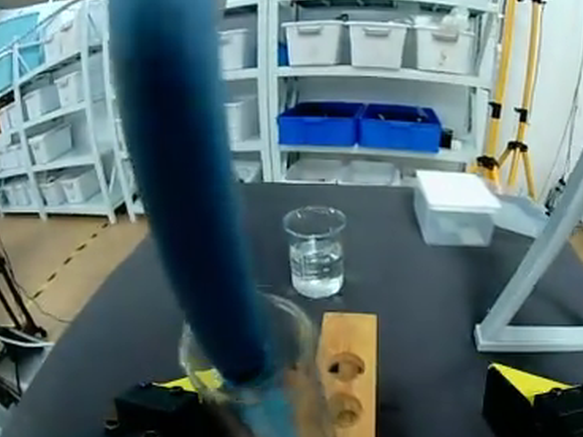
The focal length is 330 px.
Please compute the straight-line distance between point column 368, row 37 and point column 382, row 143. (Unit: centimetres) About 54.6 cm.
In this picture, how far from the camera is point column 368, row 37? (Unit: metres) Somewhere near 1.384 m.
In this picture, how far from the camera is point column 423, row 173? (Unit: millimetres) The camera is 493 mm from point column 423, row 173.
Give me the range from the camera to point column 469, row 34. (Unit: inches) About 48.9 in.
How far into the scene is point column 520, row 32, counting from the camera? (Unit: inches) Its depth is about 60.3 in.
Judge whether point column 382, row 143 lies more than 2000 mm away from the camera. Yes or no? no
